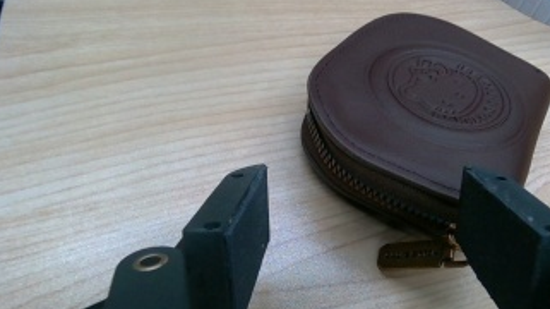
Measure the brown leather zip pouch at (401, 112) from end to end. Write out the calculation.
Physical span ≈ 8.5 cm
Endpoints: (314, 68), (525, 174)
Span in pixels = √((525 − 314)² + (174 − 68)²) = 236 px
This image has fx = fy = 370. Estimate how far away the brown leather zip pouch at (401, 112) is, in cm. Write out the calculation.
Distance from the camera = focal length × physical span ÷ span in pixels = 370 × 8.5 ÷ 236 = 13.3 cm
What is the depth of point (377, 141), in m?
0.12
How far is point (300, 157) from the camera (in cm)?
15.4
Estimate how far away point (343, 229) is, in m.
0.14
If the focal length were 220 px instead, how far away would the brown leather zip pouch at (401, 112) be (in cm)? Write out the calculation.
Distance from the camera = focal length × physical span ÷ span in pixels = 220 × 8.5 ÷ 236 = 7.9 cm
